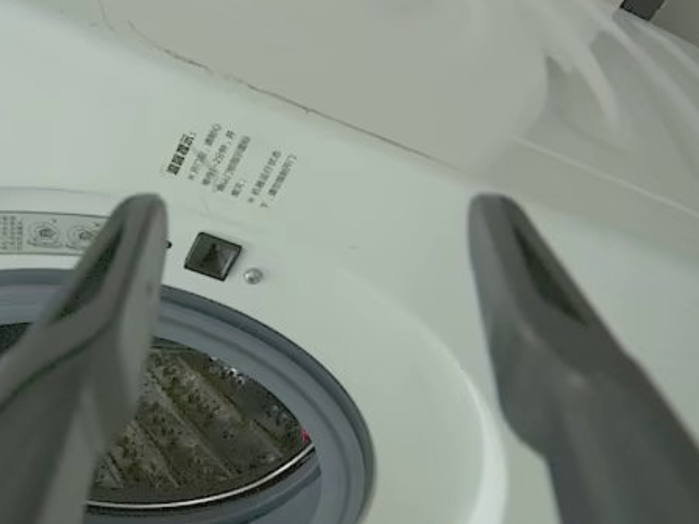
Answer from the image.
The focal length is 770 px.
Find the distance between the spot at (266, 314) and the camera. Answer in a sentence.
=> Seen from the camera, the spot at (266, 314) lies at a depth of 40.4 centimeters.
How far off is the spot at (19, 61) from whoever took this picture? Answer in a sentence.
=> From the viewpoint of this photo, the spot at (19, 61) is 28.0 centimeters away.
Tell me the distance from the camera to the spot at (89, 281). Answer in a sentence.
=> The distance between the lens and the spot at (89, 281) is 9.3 centimeters.
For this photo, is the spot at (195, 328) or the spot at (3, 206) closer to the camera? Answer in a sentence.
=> Depth-wise, of the spot at (195, 328) and the spot at (3, 206), the nearer is the spot at (3, 206).
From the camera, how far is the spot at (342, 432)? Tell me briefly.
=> The camera depth at the spot at (342, 432) is 46.6 centimeters.
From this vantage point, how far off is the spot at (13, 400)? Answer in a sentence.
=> The spot at (13, 400) lies at roughly 7.6 centimeters from the camera.
